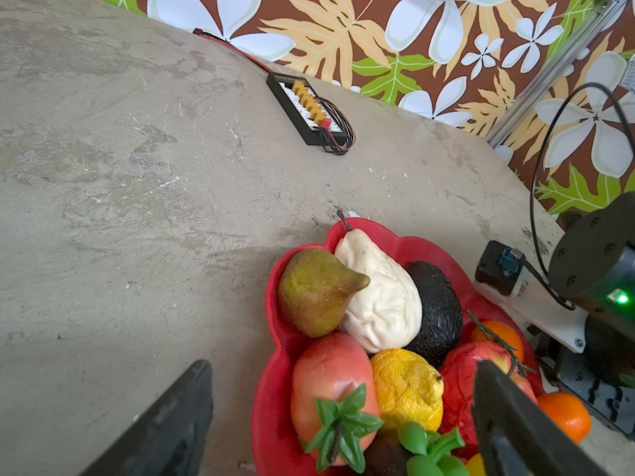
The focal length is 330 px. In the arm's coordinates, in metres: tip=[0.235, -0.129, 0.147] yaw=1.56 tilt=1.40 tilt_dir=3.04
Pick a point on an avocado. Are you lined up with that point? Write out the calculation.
Avocado: pixel (438, 310)
Spot straight below the gripper: below the image
Offset right in the image ≈ 0.138 m
Offset up in the image ≈ 0.116 m
Image right, in the arm's axes = (cos(yaw), sin(yaw)) = (cos(1.56), sin(1.56)) = (0.011, 1.000)
Image up, in the arm's axes = (-sin(yaw), cos(yaw)) = (-1.000, 0.011)
Move = offset right * image right + offset up * image up = 0.138 * (0.011, 1.000) + 0.116 * (-1.000, 0.011) = (-0.114, 0.139) m
Goal = tip + move = (0.235, -0.129) + (-0.114, 0.139) = (0.121, 0.010) m
Length of the move = sqrt((-0.114)^2 + 0.139^2) = 0.180 m
Lined up (within 0.02 m)? 0.180 >= 0.02, so no
